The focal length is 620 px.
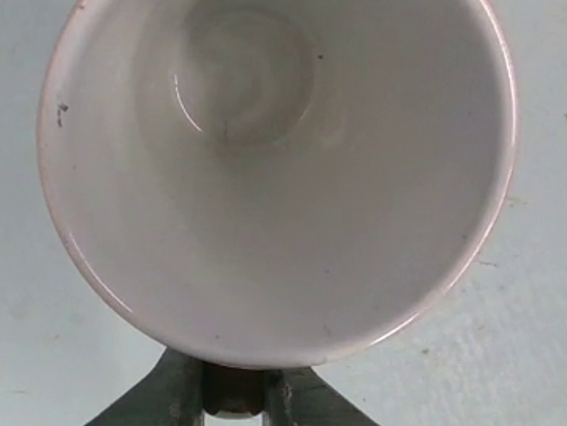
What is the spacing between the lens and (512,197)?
0.26 metres

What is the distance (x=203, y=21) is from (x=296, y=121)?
3.5cm

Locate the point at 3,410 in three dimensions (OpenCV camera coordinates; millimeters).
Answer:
(-108, 77, 228)

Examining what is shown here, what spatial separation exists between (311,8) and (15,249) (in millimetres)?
151

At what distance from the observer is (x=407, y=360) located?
0.836 feet

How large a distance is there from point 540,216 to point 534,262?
0.063ft

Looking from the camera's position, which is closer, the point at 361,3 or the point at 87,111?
the point at 87,111

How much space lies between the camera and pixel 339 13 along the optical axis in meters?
0.13

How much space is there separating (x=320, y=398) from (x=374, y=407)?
17.1 centimetres

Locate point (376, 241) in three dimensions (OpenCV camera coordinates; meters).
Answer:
(0.017, 0.006, 0.118)

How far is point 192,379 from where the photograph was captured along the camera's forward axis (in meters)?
0.10

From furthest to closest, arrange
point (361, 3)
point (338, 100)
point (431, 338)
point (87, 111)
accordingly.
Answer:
point (431, 338)
point (338, 100)
point (361, 3)
point (87, 111)

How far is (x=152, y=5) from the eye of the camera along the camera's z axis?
0.11m

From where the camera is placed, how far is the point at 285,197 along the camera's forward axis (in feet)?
0.47

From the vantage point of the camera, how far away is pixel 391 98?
0.13 metres

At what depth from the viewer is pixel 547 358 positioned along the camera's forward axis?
0.27 meters

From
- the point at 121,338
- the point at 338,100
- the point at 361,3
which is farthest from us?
the point at 121,338

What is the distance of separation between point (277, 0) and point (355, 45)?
0.02 metres

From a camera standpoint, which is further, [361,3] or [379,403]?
[379,403]

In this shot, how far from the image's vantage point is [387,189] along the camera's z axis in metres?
0.12

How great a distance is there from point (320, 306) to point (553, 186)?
0.606ft

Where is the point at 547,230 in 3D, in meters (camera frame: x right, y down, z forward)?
(0.109, 0.008, 0.262)
